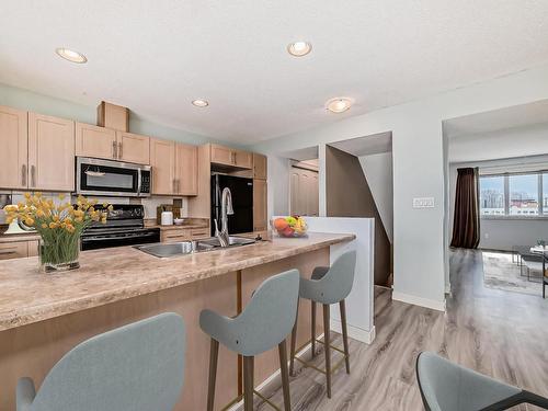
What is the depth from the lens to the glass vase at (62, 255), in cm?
93.7
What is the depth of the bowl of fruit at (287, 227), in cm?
200.2
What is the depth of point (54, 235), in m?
0.928
